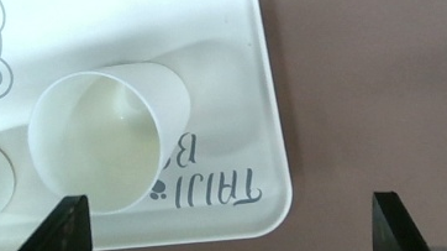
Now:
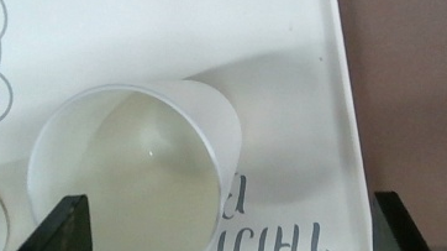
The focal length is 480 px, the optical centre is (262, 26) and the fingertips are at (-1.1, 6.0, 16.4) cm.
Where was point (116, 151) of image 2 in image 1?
[94, 117]
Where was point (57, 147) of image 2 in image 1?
[48, 115]
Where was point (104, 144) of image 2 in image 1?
[84, 112]
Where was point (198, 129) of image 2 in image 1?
[148, 106]
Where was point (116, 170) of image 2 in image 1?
[94, 131]
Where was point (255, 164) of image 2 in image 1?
[202, 125]
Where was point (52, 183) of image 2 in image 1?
[46, 144]
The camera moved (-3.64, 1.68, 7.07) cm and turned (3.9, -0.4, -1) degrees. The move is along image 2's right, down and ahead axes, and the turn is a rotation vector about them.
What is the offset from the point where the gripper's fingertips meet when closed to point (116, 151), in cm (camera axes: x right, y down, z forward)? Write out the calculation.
Match in image 1: (94, 117)
Lens distortion: small
Corrected for the turn = (94, 117) rotated by (-3.9, 0.4, 1) degrees = (93, 148)
Parallax in x = 93 - 116 = -23 px
Pixels from centre = 93 - 262 = -169 px
Depth = (focal length * move right - pixels from centre * move ahead) / parallax = (480 * (-3.64) - (-169) * 7.07) / (-23) = (-1747.2 - (-1194.83)) / (-23) = -552.37 / (-23) = 24.0 cm
Right of the camera = (x - centre x) * depth / focal length = (116 - 262) * 24.0 / 480 = -7.3 cm
Down from the camera = (y - centre y) * depth / focal length = (151 - 26) * 24.0 / 480 = 6.2 cm
From the fingertips = (right, down, depth) - fingertips = (-7.3, 6.2, 24.0) - (-1.1, 6.0, 16.4) = (-6.2, 0.2, 7.6) cm
Between the fingers? no
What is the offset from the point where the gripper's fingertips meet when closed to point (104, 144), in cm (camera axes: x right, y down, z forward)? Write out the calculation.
Match in image 1: (84, 112)
Lens distortion: small
Corrected for the turn = (84, 112) rotated by (-3.9, 0.4, 1) degrees = (83, 143)
Parallax in x = 83 - 104 = -21 px
Pixels from centre = 83 - 262 = -179 px
Depth = (focal length * move right - pixels from centre * move ahead) / parallax = (480 * (-3.64) - (-179) * 7.07) / (-21) = (-1747.2 - (-1265.53)) / (-21) = -481.67 / (-21) = 22.9 cm
Right of the camera = (x - centre x) * depth / focal length = (104 - 262) * 22.9 / 480 = -7.5 cm
Down from the camera = (y - centre y) * depth / focal length = (144 - 26) * 22.9 / 480 = 5.6 cm
From the fingertips = (right, down, depth) - fingertips = (-7.5, 5.6, 22.9) - (-1.1, 6.0, 16.4) = (-6.4, -0.4, 6.5) cm
Between the fingers? no
